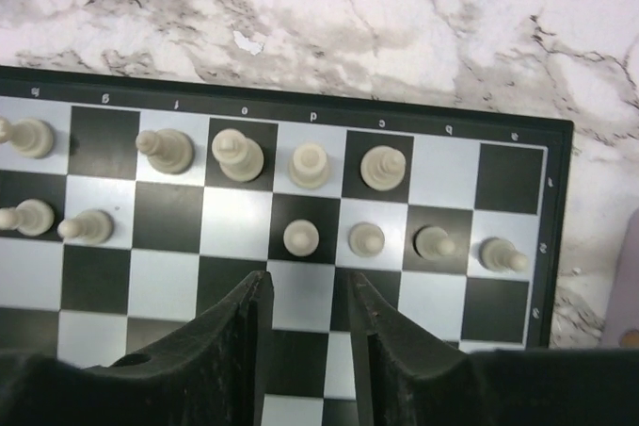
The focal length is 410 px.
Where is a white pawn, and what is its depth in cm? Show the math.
Position in the image: (28, 219)
Endpoints: (18, 204), (29, 236)
Size in pixels = √((29 − 18)² + (236 − 204)²) = 34 px
True size ≈ 1.5 cm
Distance from the camera = focal length × true size ÷ size in pixels = 410 × 1.5 ÷ 34 = 18.1 cm
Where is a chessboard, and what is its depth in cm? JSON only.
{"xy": [81, 287], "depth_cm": 18.9}
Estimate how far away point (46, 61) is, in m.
0.20
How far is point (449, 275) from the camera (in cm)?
19.5
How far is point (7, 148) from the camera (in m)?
0.18
